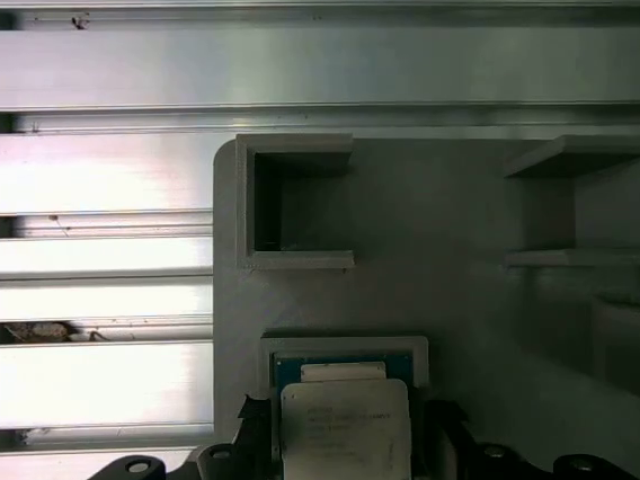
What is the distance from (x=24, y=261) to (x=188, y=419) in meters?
0.09

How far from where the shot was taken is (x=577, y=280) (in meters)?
0.17

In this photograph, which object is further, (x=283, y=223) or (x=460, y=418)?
(x=283, y=223)

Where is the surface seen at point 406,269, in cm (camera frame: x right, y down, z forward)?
(3.2, 1.1, 16.4)

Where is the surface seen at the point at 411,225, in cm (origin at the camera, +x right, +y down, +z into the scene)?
(3.4, -0.5, 16.4)

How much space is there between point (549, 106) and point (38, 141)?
0.20 metres

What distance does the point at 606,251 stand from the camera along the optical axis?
13.4cm

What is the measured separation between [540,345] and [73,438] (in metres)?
0.18

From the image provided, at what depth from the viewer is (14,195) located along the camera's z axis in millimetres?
168

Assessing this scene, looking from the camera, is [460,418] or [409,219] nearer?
[460,418]

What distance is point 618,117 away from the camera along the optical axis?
0.578 feet

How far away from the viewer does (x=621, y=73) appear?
0.17 meters

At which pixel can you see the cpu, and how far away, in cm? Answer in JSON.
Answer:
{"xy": [346, 434], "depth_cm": 14.6}

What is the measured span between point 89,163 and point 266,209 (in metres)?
0.08

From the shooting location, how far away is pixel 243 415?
13.7 cm

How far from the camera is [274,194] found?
15.5cm

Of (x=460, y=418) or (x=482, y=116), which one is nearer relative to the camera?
(x=460, y=418)

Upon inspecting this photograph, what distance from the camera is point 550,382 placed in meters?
0.16
